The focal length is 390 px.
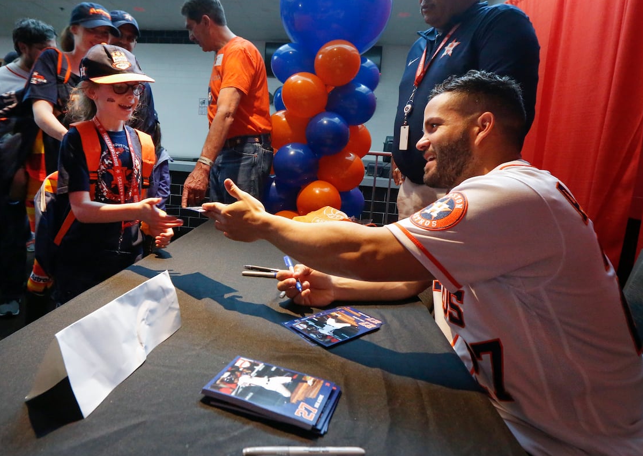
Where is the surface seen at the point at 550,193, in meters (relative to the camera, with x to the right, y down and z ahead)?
(0.47, -0.07, 0.81)

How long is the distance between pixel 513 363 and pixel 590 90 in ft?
8.06

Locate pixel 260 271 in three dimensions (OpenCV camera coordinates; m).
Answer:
(-0.21, 0.15, 1.35)

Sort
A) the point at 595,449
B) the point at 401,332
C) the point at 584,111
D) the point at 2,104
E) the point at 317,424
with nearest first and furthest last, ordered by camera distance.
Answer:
1. the point at 317,424
2. the point at 595,449
3. the point at 401,332
4. the point at 2,104
5. the point at 584,111

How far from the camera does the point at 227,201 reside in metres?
2.40

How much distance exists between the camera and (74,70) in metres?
2.07

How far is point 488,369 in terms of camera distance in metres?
0.85

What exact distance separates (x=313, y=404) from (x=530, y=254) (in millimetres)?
511

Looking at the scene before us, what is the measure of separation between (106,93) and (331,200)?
158 cm

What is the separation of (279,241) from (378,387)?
424 mm

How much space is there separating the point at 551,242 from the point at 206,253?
1.18 meters

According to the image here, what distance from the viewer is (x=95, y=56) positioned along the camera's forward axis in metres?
1.30

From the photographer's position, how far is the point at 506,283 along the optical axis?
0.82 metres

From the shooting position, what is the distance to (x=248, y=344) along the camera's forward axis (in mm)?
853

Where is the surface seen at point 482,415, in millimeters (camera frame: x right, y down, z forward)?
(271, 317, 671)

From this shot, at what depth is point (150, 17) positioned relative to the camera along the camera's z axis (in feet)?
23.0

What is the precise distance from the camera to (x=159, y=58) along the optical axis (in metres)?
8.07

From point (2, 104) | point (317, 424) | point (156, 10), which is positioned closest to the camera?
point (317, 424)

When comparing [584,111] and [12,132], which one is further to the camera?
[584,111]

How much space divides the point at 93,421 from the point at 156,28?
29.1 feet

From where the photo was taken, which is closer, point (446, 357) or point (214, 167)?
point (446, 357)

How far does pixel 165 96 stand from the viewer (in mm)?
8282

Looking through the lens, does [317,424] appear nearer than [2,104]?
Yes
